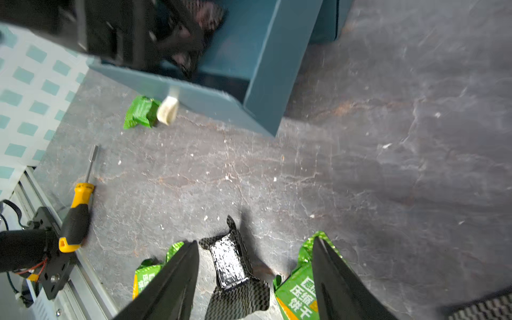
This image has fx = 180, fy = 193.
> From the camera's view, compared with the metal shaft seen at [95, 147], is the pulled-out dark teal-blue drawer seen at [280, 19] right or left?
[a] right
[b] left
[a]
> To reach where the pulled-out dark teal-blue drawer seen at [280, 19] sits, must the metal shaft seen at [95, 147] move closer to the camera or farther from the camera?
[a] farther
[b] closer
[b]
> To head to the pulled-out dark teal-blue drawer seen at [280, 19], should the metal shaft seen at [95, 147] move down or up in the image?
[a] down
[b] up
[b]
